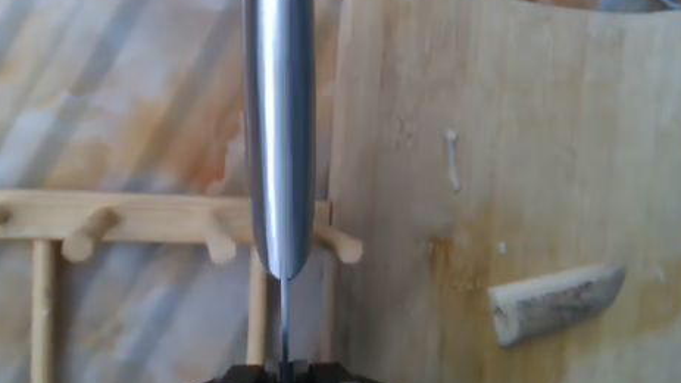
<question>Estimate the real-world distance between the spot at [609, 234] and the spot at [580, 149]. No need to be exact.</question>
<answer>5 cm.</answer>
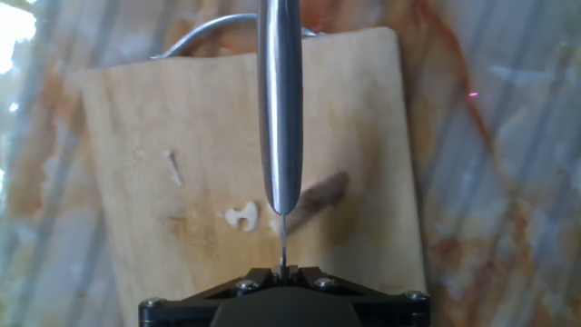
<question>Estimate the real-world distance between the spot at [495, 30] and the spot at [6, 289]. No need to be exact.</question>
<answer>43 cm.</answer>
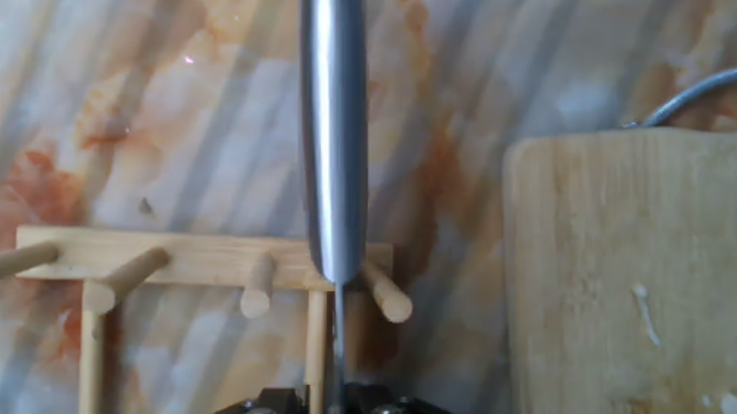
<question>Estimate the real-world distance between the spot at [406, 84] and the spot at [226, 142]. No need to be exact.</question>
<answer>8 cm.</answer>
